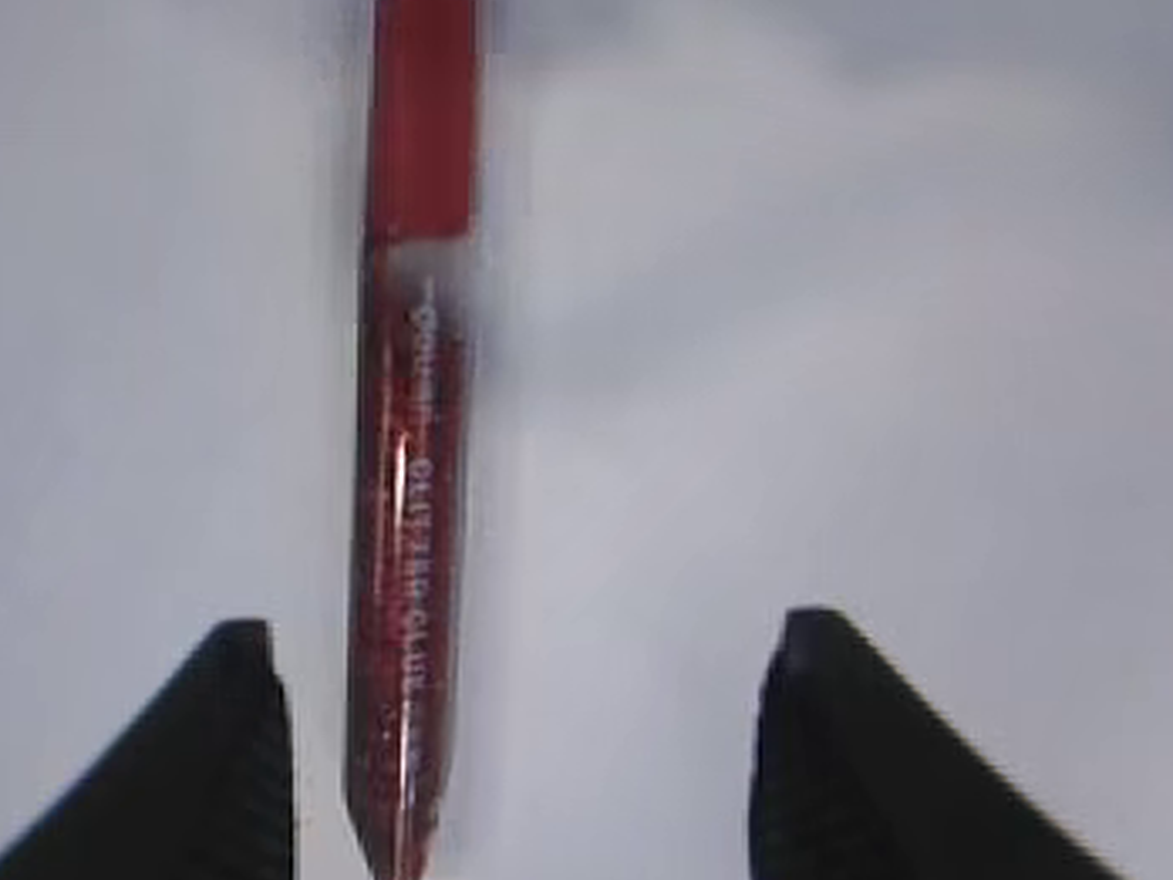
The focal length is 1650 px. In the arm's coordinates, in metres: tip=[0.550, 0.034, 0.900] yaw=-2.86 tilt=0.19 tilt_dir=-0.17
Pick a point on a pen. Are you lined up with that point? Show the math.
Pen: pixel (412, 517)
Spot straight below the gripper: (634, 244)
Error right in the image ~ -0.027 m
Error up in the image ~ -0.034 m
Image right, in the arm's axes = (cos(yaw), sin(yaw)) = (cos(-2.86), sin(-2.86)) = (-0.961, -0.278)
Image up, in the arm's axes = (-sin(yaw), cos(yaw)) = (0.278, -0.961)
Move = error right * image right + error up * image up = -0.027 * (-0.961, -0.278) + (-0.034) * (0.278, -0.961) = (0.016, 0.040) m
New position = tip + move = (0.550, 0.034) + (0.016, 0.040) = (0.566, 0.074) m
Length of the move = sqrt(0.016**2 + 0.040**2) = 0.043 m
Lined up (within 0.02 m)? 0.043 >= 0.02, so no
